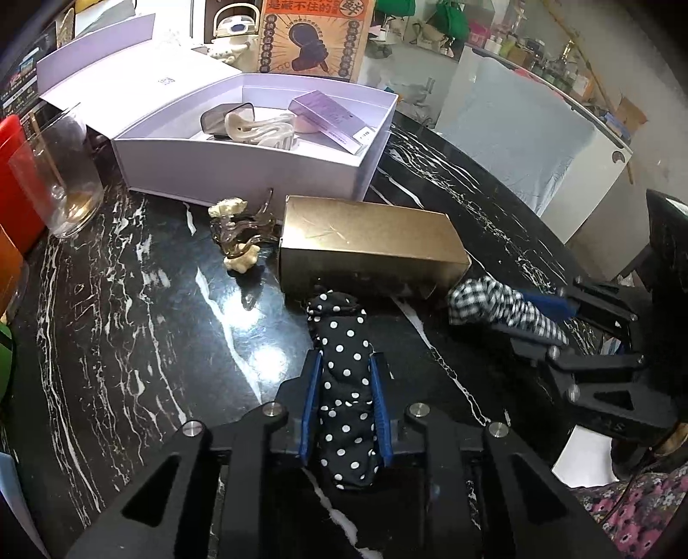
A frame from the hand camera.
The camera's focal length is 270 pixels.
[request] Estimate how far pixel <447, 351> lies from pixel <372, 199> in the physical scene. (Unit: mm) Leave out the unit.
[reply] 133
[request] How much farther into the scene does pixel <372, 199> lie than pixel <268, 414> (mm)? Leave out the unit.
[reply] 133
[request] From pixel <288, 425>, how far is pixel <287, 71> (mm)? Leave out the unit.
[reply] 410
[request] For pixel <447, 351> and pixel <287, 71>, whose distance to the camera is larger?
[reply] pixel <287, 71>
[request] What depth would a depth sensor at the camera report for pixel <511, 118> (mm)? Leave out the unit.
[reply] 557
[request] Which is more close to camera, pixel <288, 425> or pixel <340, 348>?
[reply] pixel <288, 425>
